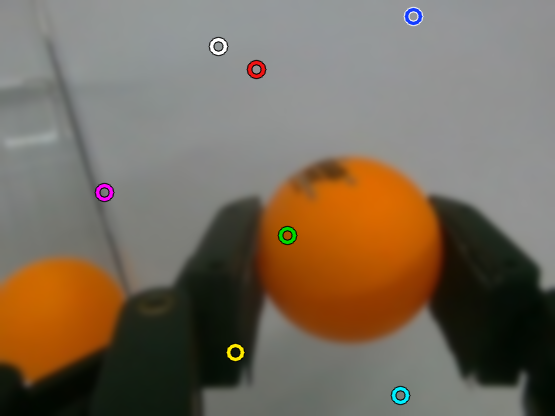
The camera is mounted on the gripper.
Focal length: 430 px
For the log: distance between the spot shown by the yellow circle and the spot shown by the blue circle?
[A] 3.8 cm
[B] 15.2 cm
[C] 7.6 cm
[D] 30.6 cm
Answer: [D] 30.6 cm
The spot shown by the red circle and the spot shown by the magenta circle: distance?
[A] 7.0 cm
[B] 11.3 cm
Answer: [B] 11.3 cm
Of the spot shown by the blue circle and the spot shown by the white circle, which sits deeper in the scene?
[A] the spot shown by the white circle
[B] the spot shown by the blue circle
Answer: [B] the spot shown by the blue circle
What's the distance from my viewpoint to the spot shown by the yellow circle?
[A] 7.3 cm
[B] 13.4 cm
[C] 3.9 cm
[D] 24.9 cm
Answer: [A] 7.3 cm
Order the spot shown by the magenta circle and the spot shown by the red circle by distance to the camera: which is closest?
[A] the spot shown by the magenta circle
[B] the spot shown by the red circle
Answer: [A] the spot shown by the magenta circle
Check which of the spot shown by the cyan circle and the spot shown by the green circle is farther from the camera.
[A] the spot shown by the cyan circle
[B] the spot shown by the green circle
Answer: [A] the spot shown by the cyan circle
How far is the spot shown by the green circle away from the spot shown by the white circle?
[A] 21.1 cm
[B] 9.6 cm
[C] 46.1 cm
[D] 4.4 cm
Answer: [A] 21.1 cm
